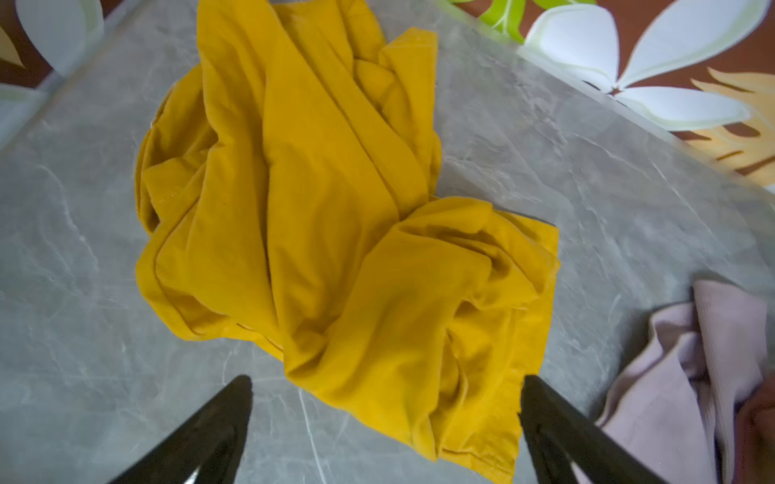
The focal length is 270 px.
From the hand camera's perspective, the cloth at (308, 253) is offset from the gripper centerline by 0.2 inches up.
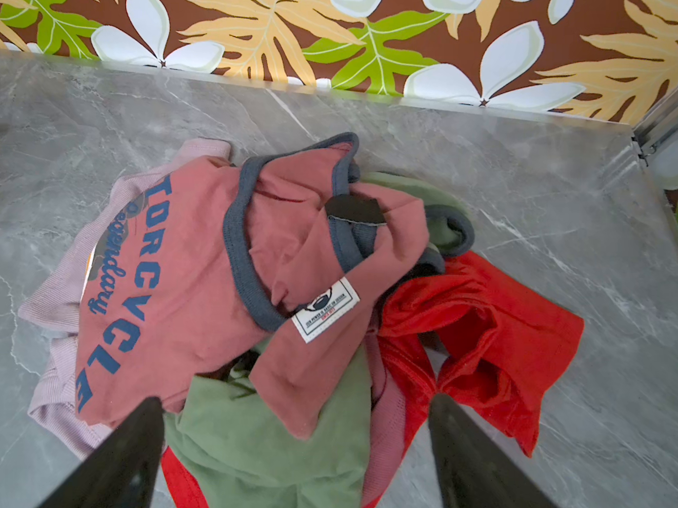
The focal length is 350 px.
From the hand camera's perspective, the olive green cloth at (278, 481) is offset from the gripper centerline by 5.6 inches down.
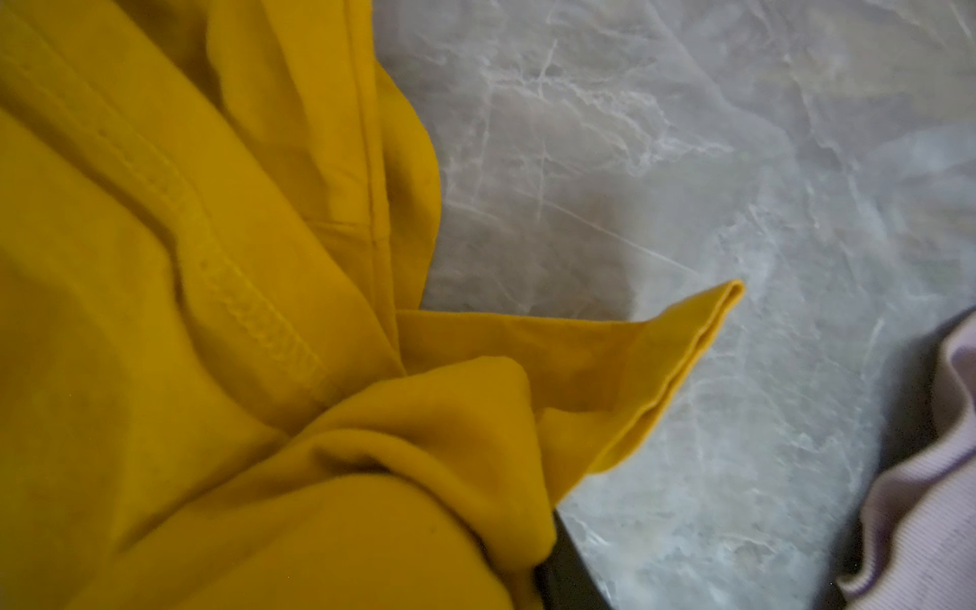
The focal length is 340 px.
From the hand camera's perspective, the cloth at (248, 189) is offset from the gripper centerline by 2.9 inches up.
